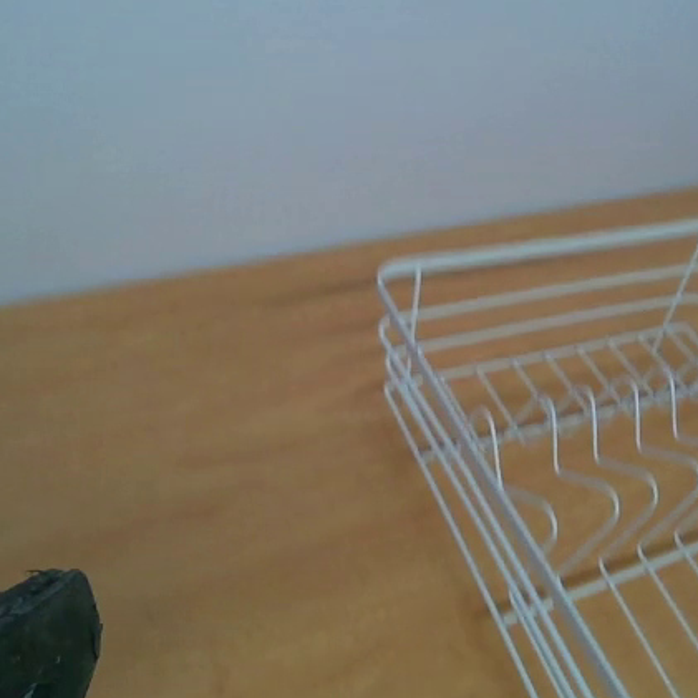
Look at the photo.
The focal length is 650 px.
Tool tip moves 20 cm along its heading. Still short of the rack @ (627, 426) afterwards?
Yes.
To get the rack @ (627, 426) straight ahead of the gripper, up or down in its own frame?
Down.
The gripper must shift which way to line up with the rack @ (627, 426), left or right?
right
